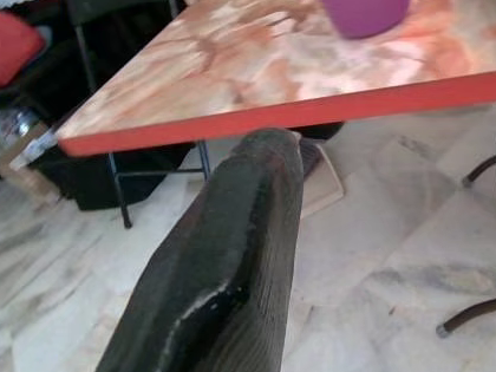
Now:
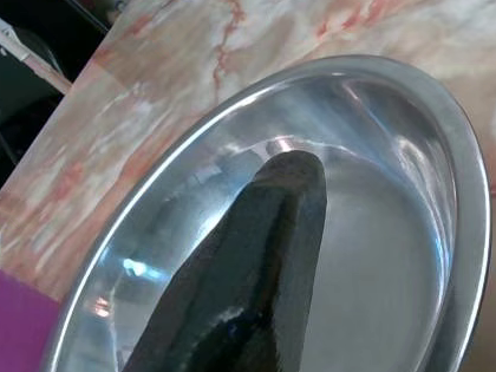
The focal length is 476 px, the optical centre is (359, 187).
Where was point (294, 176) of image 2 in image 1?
on the gripper
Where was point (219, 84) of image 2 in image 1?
out of view
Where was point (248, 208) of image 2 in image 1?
on the gripper
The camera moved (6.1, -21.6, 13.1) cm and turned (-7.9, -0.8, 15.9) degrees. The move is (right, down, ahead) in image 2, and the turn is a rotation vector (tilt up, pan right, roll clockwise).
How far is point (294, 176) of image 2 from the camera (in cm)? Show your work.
Same point in image 1: it moves with the camera, so can't triangulate
Depth ≈ 8.5 cm
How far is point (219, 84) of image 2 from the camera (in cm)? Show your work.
Same point in image 1: out of view, so can't triangulate
Depth ≈ 35.8 cm
